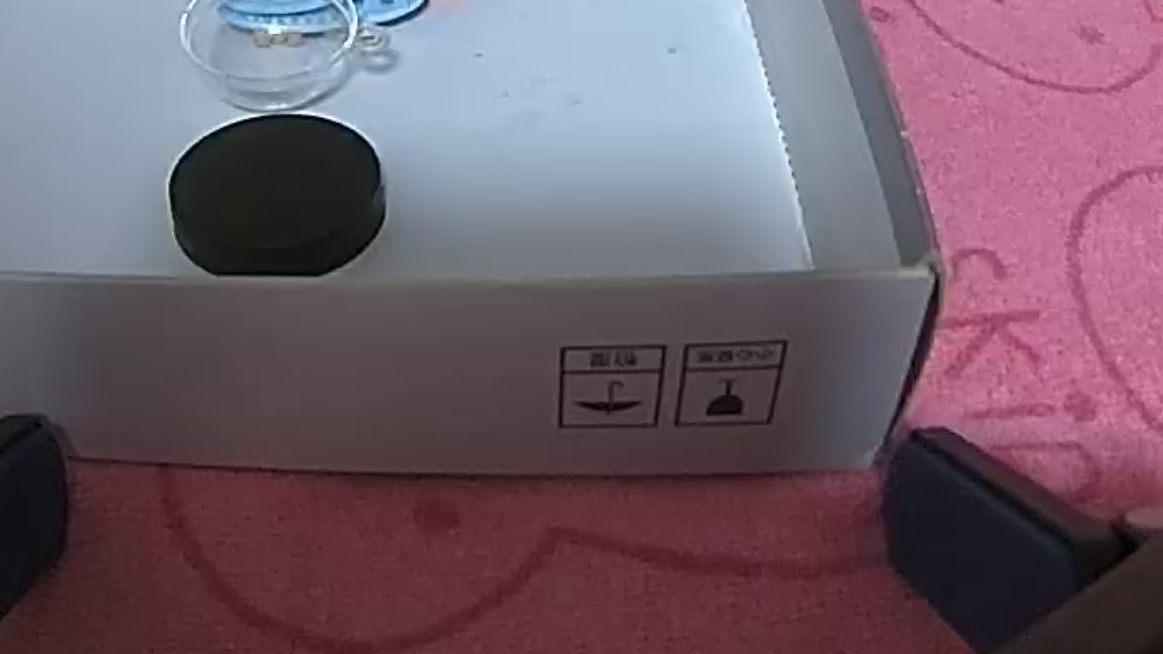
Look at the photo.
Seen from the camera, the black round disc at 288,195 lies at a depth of 19.1 cm.
